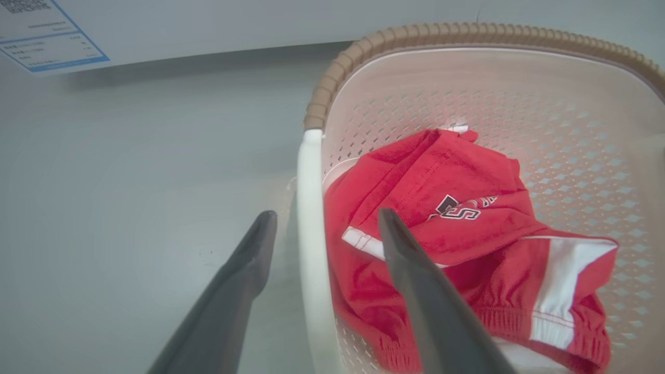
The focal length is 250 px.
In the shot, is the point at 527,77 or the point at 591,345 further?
the point at 527,77

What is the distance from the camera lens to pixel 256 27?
235 millimetres

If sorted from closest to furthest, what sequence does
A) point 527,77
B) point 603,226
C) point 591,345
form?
point 591,345, point 527,77, point 603,226

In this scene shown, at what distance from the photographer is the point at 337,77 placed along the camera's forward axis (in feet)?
0.388

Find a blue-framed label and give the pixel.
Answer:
(47,47)

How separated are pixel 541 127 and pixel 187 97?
0.346m

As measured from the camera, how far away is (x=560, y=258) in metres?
0.165

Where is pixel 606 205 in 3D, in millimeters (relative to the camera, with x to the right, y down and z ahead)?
(252, 6, 223)

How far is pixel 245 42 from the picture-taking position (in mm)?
251

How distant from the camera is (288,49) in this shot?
0.272 m

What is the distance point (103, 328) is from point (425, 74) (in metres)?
0.326

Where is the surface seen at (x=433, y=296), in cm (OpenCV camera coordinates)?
(2.8, 2.7, 7.0)

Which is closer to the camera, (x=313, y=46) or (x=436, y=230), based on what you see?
(x=436, y=230)

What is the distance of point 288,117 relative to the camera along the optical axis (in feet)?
0.868

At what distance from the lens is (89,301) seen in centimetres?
21.1

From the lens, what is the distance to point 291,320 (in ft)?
0.789

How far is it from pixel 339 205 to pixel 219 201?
11.5cm

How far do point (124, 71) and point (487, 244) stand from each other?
14.02 inches
